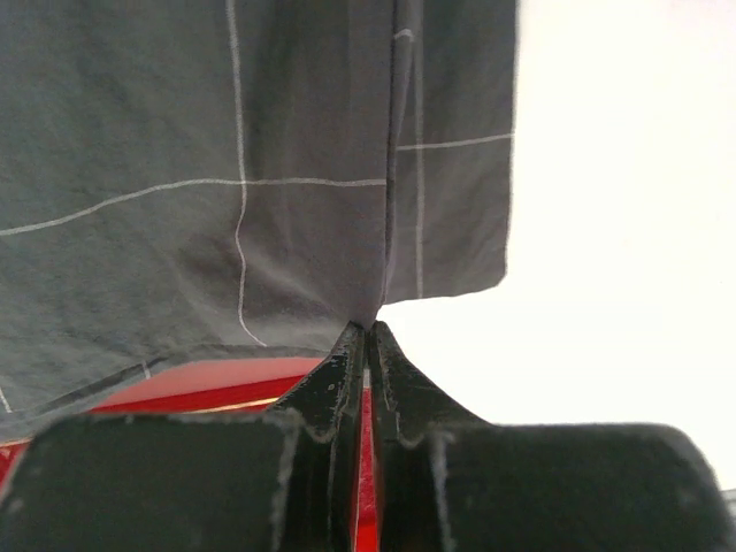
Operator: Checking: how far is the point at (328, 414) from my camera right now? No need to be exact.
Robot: 8 centimetres from the camera.
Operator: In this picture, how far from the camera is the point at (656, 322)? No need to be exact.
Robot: It's about 25 centimetres away.
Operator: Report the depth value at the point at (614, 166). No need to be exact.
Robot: Close to 20 centimetres.
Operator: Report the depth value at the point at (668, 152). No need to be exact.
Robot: It's 20 centimetres away.
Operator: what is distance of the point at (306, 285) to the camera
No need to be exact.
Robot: Roughly 17 centimetres from the viewpoint.
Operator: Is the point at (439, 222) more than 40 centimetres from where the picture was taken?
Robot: no
